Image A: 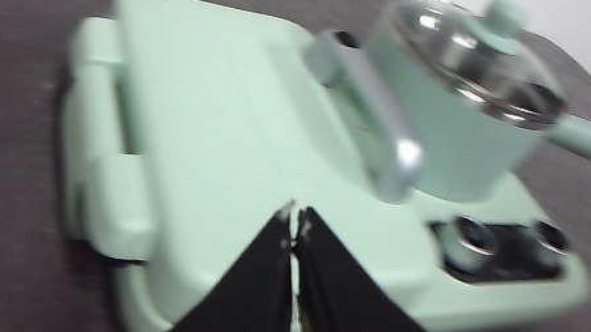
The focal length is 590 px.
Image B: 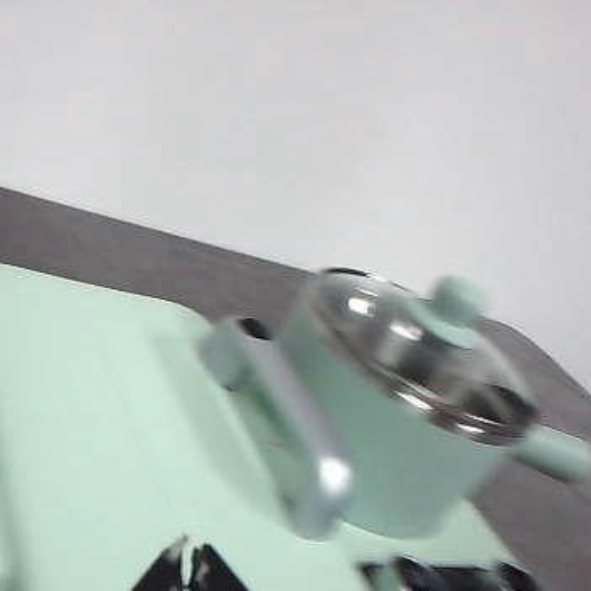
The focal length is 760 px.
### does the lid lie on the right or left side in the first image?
right

